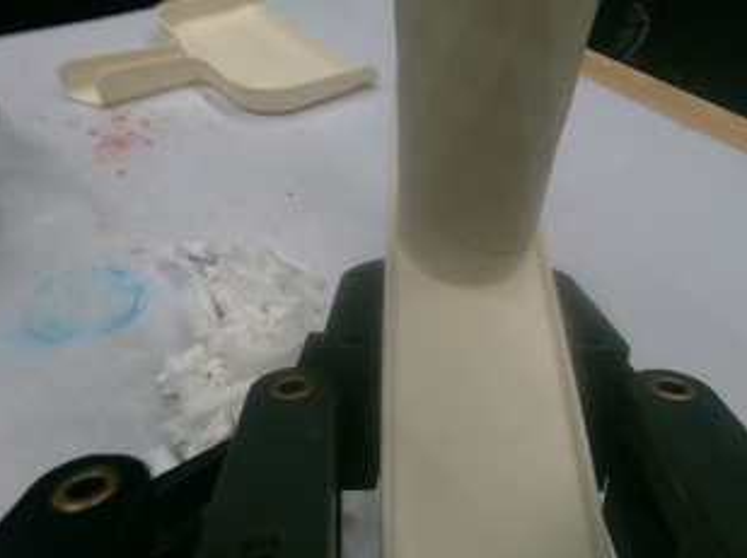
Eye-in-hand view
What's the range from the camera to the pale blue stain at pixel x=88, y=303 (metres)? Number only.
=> 0.233
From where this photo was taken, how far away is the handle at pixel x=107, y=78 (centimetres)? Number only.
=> 33.1
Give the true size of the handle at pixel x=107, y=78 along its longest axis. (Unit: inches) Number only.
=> 3.5
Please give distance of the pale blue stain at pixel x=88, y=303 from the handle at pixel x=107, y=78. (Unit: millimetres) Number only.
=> 178
